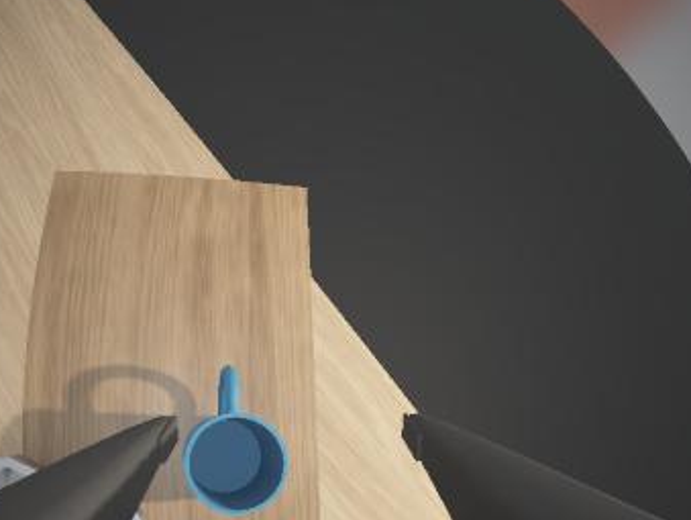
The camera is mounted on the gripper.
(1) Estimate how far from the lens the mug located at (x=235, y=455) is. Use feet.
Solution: 1.1
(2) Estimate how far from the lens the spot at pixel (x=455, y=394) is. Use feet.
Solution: 4.8
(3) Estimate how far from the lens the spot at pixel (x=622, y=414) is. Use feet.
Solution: 5.8
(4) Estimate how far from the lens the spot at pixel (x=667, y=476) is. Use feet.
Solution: 5.9
